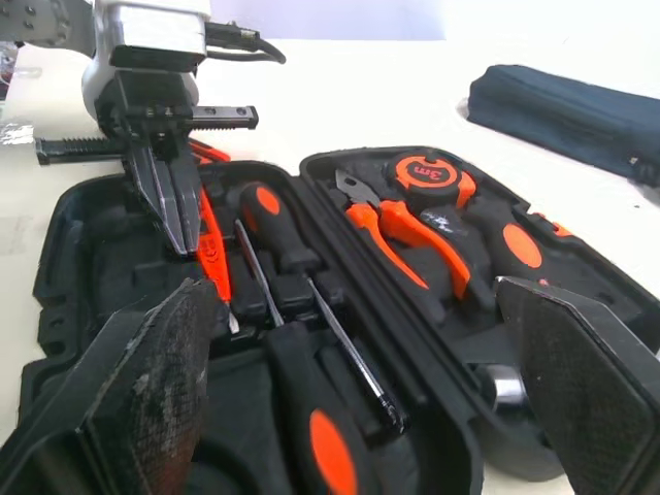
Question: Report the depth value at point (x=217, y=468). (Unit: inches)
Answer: Approx. 5.6 inches.

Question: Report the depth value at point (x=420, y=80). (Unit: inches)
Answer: Approx. 23.4 inches.

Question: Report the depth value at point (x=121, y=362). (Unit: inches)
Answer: Approx. 2.4 inches.

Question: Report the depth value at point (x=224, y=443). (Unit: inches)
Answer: Approx. 5.7 inches.

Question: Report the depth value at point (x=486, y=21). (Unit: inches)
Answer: Approx. 31.8 inches.

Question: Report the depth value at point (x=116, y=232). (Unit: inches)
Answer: Approx. 9.4 inches.

